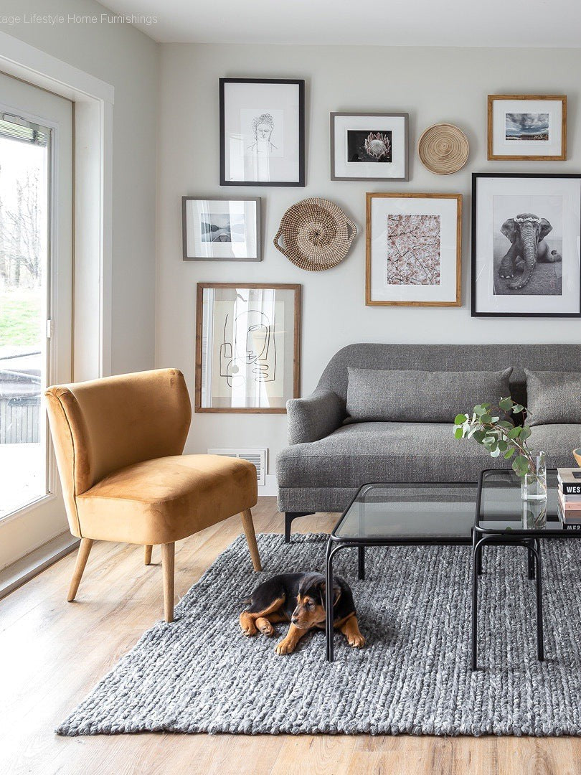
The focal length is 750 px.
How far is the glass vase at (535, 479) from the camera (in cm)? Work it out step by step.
Endpoints: (533, 452), (533, 501)
Physical size ≈ 15.7 cm
Apparent size = 501 - 452 = 49 px
Distance = focal length * physical size / apparent size = 750 * 15.7 / 49 = 240.3 cm
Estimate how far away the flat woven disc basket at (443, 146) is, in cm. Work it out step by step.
Endpoints: (417, 149), (469, 149)
Physical size ≈ 28.3 cm
Apparent size = 469 - 417 = 52 px
Distance = focal length * physical size / apparent size = 750 * 28.3 / 52 = 408.2 cm
